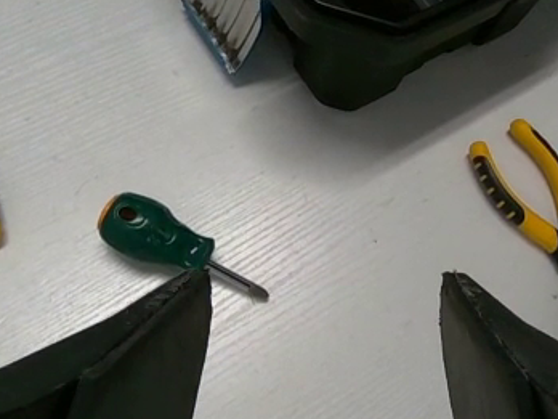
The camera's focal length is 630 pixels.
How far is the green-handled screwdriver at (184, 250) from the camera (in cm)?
33.8
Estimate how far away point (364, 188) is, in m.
0.394
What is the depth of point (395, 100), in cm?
42.1
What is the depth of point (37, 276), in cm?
33.6
